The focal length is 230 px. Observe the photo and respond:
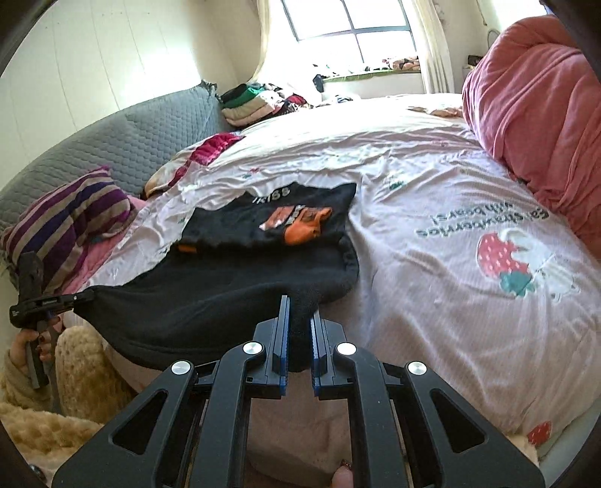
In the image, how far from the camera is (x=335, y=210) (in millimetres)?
373

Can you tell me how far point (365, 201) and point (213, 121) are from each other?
1841 mm

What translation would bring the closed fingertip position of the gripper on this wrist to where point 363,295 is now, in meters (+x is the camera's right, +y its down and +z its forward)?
(0.071, 0.018, 0.115)

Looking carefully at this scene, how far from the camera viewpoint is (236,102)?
1790mm

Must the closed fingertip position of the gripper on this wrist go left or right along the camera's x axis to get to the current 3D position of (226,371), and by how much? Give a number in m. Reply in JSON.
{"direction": "left", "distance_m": 0.024}

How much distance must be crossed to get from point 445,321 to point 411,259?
0.084m

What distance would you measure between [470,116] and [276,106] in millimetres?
1752

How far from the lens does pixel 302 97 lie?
208.7cm

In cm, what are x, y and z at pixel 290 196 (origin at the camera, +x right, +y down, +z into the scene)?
(-1.7, -11.0, 50.0)

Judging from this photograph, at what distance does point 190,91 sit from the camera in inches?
59.93

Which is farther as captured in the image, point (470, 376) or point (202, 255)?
point (202, 255)

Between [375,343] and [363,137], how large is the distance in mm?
661

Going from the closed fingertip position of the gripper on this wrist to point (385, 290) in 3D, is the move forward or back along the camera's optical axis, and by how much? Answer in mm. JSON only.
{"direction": "forward", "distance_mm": 80}

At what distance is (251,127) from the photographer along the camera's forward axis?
1701 mm

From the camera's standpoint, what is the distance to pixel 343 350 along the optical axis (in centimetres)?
7.4

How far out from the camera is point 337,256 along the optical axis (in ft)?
1.000

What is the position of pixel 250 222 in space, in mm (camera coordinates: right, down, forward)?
(-94, -47, 441)

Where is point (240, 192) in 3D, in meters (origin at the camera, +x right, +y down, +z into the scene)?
(-0.161, -0.150, 0.617)

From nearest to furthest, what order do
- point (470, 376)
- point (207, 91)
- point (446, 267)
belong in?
point (470, 376)
point (446, 267)
point (207, 91)

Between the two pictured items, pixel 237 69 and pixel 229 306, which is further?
pixel 237 69

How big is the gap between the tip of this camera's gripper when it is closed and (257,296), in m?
0.062

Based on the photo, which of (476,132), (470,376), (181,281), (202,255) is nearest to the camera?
(470,376)

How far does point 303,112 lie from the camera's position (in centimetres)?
159.7

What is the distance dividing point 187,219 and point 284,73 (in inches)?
93.38

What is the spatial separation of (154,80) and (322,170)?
1.888 m

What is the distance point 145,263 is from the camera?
1.586 ft

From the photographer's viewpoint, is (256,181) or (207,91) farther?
(207,91)
